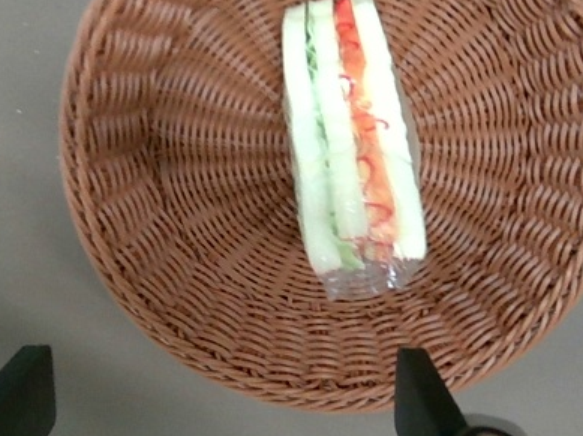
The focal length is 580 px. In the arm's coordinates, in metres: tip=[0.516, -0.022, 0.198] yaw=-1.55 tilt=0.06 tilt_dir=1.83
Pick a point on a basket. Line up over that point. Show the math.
Basket: at (510, 252)
Spot straight below the gripper: (268, 202)
Error right in the image: about 0.139 m
Error up in the image: about -0.028 m
Image right, in the arm's axes = (cos(yaw), sin(yaw)) = (cos(-1.55), sin(-1.55)) = (0.021, -1.000)
Image up, in the arm's axes = (-sin(yaw), cos(yaw)) = (1.000, 0.021)
Move = error right * image right + error up * image up = 0.139 * (0.021, -1.000) + (-0.028) * (1.000, 0.021) = (-0.025, -0.140) m
Goal = tip + move = (0.516, -0.022) + (-0.025, -0.140) = (0.491, -0.162) m
Distance to move = sqrt((-0.025)^2 + (-0.140)^2) = 0.142 m
Lined up before the move (within 0.02 m)? 0.142 >= 0.02, so no
